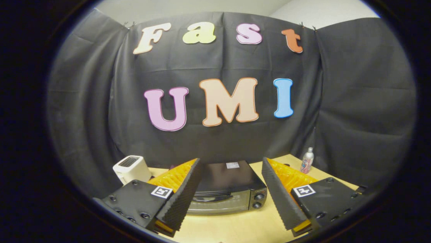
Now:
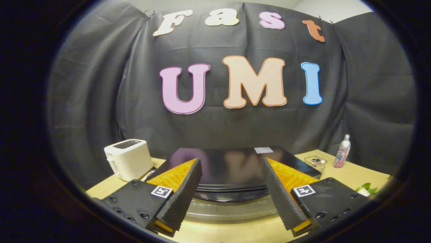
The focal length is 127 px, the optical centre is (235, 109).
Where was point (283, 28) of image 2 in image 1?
[260, 43]
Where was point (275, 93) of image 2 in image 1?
[248, 111]
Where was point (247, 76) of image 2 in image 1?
[222, 98]
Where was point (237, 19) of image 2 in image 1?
[214, 36]
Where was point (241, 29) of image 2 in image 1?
[218, 46]
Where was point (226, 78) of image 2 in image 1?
[203, 101]
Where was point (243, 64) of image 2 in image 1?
[218, 87]
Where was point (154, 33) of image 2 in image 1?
[134, 51]
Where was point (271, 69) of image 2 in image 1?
[244, 90]
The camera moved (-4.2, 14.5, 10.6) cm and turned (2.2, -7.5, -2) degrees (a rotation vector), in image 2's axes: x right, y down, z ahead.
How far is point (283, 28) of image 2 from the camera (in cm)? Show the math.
Match in image 1: (260, 43)
Lens distortion: too large to triangulate
Depth ≈ 68.5 cm
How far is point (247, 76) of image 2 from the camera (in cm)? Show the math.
Match in image 1: (222, 98)
Lens distortion: too large to triangulate
Depth ≈ 65.7 cm
